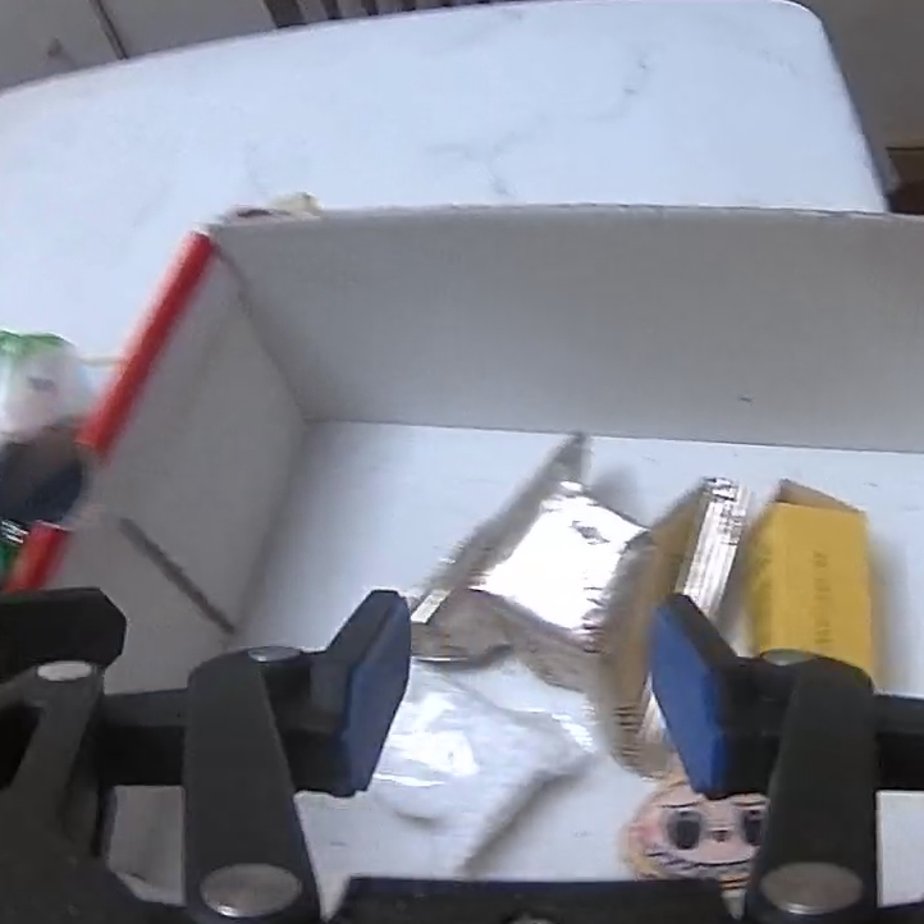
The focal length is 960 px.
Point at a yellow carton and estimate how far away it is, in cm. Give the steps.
Pixel: (808, 557)
Endpoints: (749, 582), (870, 579)
Span in the image = √((870 - 749)² + (582 - 579)²) = 121 px
Actual span ≈ 3.7 cm
Distance = focal length × actual span / span in the image = 960 × 3.7 / 121 = 29.4 cm
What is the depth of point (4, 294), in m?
0.517
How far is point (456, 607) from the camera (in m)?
0.302
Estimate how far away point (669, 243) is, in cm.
28.4
